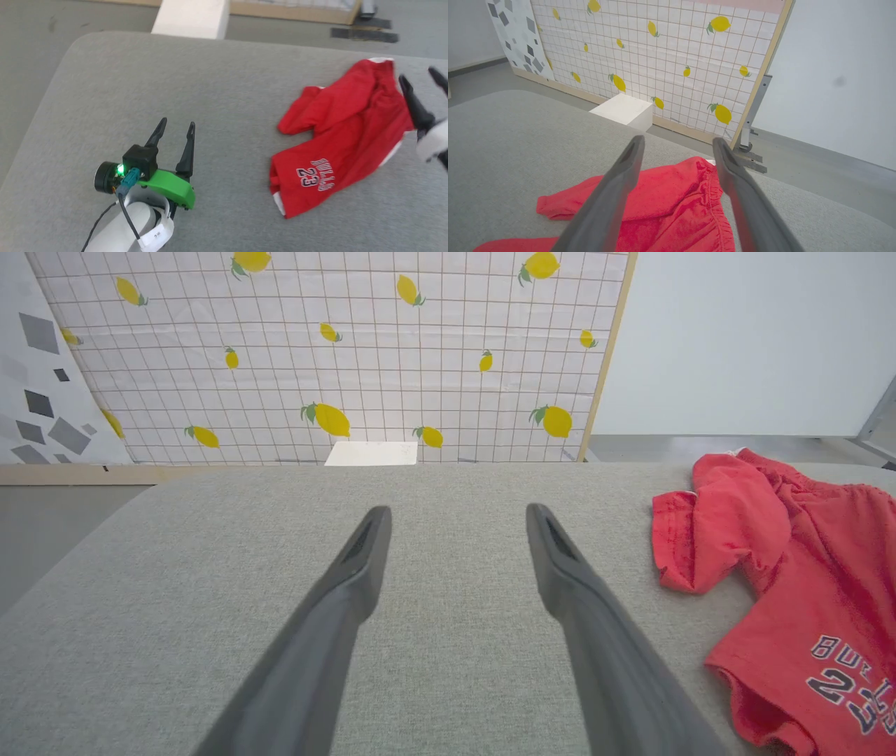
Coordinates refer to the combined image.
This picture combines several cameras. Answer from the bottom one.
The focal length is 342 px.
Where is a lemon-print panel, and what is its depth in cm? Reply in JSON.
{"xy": [349, 358], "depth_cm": 80.2}
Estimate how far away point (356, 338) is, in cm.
77.8
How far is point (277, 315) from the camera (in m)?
0.74
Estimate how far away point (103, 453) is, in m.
0.93
